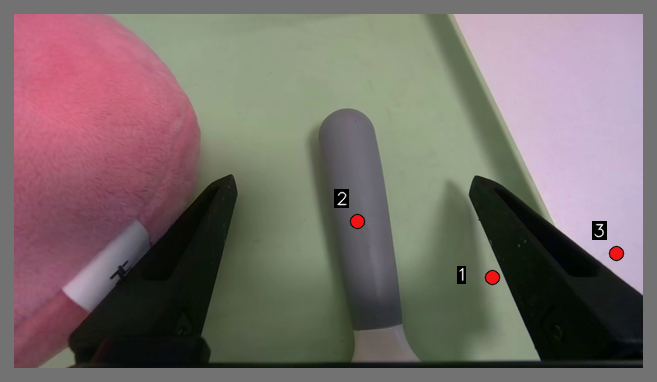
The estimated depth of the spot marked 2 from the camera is 11.6 centimetres.
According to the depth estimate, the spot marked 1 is 12.6 centimetres from the camera.
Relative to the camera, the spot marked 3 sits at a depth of 13.1 centimetres.
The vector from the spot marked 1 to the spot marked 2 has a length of 6.0 centimetres.
